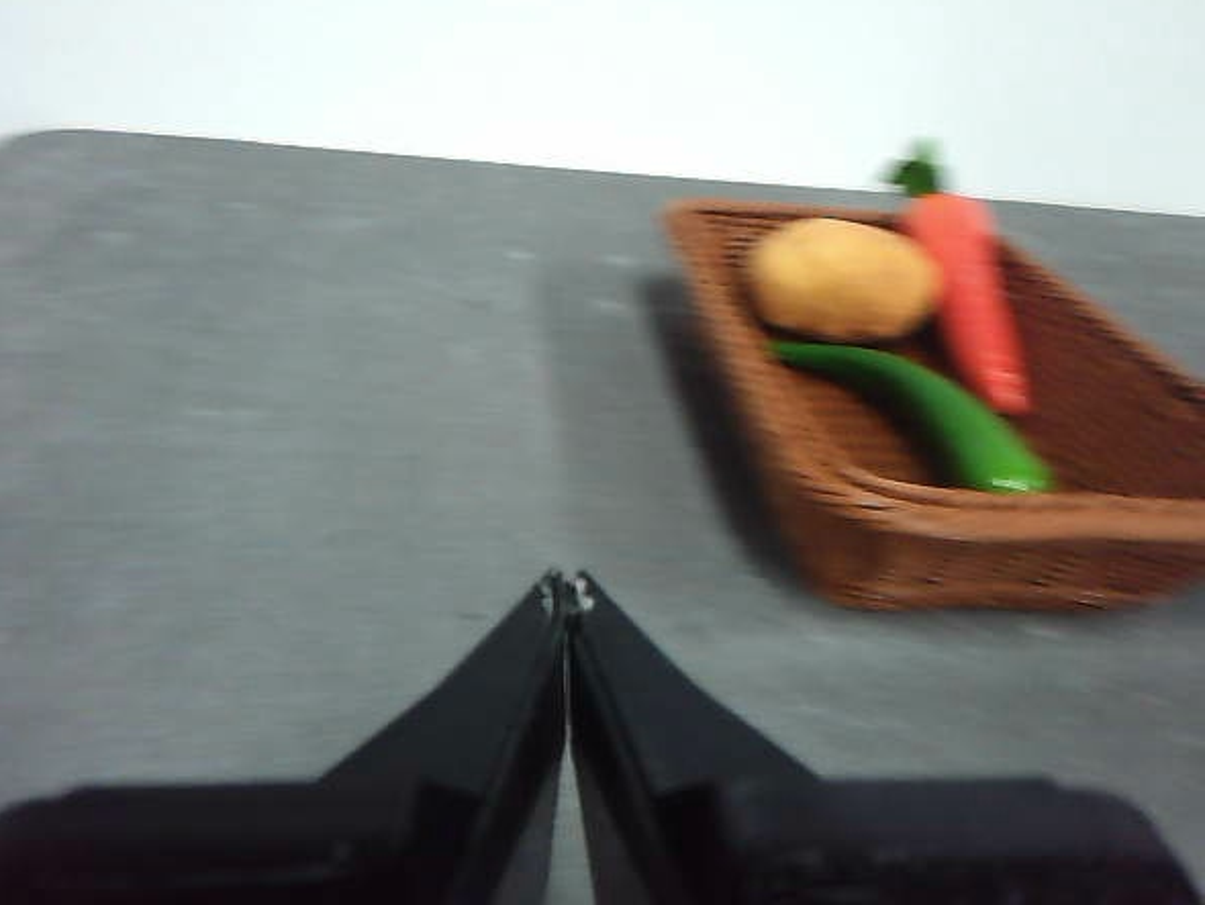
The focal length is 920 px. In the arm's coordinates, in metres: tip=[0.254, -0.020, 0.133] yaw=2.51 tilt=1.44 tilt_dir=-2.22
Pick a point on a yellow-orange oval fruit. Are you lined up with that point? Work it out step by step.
Yellow-orange oval fruit: at (842, 276)
Spot straight below the gripper: below the image
Offset right in the image ≈ 0.141 m
Offset up in the image ≈ 0.327 m
Image right, in the arm's axes = (cos(yaw), sin(yaw)) = (cos(2.51), sin(2.51)) = (-0.807, 0.590)
Image up, in the arm's axes = (-sin(yaw), cos(yaw)) = (-0.590, -0.807)
Move = offset right · image right + offset up · image up = 0.141 · (-0.807, 0.590) + 0.327 · (-0.590, -0.807) = (-0.307, -0.181) m
Goal = tip + move = (0.254, -0.020) + (-0.307, -0.181) = (-0.053, -0.201) m
Distance to move = √((-0.307)² + (-0.181)²) = 0.356 m
Lined up (within 0.02 m)? 0.356 ≥ 0.02, so no
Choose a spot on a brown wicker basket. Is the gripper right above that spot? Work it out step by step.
Brown wicker basket: at (920, 540)
Spot straight below the gripper: below the image
Offset right in the image ≈ 0.114 m
Offset up in the image ≈ 0.125 m
Image right, in the arm's axes = (cos(yaw), sin(yaw)) = (cos(2.51), sin(2.51)) = (-0.807, 0.590)
Image up, in the arm's axes = (-sin(yaw), cos(yaw)) = (-0.590, -0.807)
Move = offset right · image right + offset up · image up = 0.114 · (-0.807, 0.590) + 0.125 · (-0.590, -0.807) = (-0.166, -0.034) m
Goal = tip + move = (0.254, -0.020) + (-0.166, -0.034) = (0.088, -0.054) m
Distance to move = √((-0.166)² + (-0.034)²) = 0.169 m
Lined up (within 0.02 m)? 0.169 ≥ 0.02, so no
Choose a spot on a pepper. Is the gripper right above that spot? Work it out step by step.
Pepper: at (932, 407)
Spot straight below the gripper: below the image
Offset right in the image ≈ 0.158 m
Offset up in the image ≈ 0.232 m
Image right, in the arm's axes = (cos(yaw), sin(yaw)) = (cos(2.51), sin(2.51)) = (-0.807, 0.590)
Image up, in the arm's axes = (-sin(yaw), cos(yaw)) = (-0.590, -0.807)
Move = offset right · image right + offset up · image up = 0.158 · (-0.807, 0.590) + 0.232 · (-0.590, -0.807) = (-0.264, -0.094) m
Goal = tip + move = (0.254, -0.020) + (-0.264, -0.094) = (-0.010, -0.114) m
Distance to move = √((-0.264)² + (-0.094)²) = 0.280 m
Lined up (within 0.02 m)? 0.280 ≥ 0.02, so no
